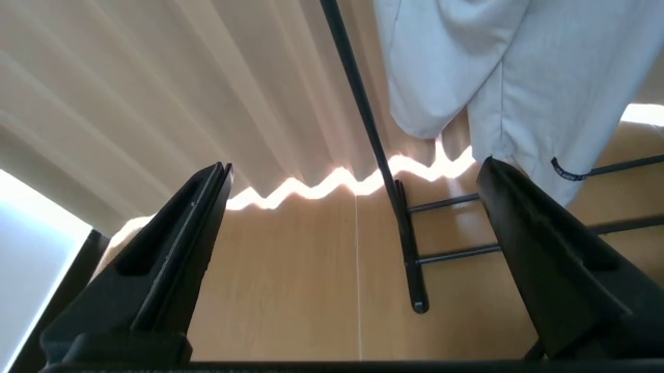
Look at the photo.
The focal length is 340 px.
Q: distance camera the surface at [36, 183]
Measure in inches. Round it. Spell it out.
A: Forty-three inches
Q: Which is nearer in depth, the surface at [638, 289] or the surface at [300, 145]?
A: The surface at [638, 289]
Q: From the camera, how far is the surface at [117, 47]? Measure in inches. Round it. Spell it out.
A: Twenty-nine inches
